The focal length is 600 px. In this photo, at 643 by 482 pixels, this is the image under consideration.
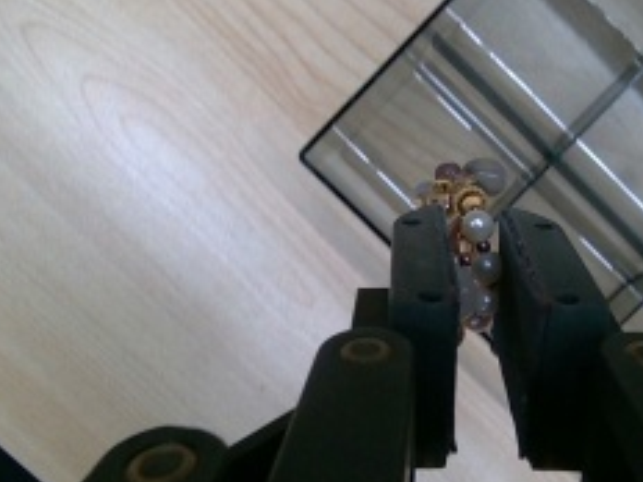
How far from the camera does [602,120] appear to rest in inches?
8.48

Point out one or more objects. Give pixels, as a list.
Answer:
- beaded bracelet [467,245]
- clear compartment box [608,142]

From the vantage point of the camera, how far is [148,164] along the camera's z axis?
24.9cm

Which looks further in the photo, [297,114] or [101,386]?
[101,386]

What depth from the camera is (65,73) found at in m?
0.251

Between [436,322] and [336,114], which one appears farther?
[336,114]

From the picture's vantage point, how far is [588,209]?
220 mm

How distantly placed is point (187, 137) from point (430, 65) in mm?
98

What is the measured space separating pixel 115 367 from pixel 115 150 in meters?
0.087

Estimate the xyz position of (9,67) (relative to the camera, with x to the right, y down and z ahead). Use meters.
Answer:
(-0.119, -0.067, 0.255)

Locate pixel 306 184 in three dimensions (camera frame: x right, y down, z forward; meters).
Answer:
(-0.005, -0.022, 0.239)

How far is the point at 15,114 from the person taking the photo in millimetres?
256

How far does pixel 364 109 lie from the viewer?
0.232 meters

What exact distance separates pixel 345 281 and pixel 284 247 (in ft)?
0.090

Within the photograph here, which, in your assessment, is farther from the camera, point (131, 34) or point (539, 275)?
point (131, 34)

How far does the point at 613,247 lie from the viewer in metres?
0.220

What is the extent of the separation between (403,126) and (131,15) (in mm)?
112

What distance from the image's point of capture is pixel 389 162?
23.2 centimetres
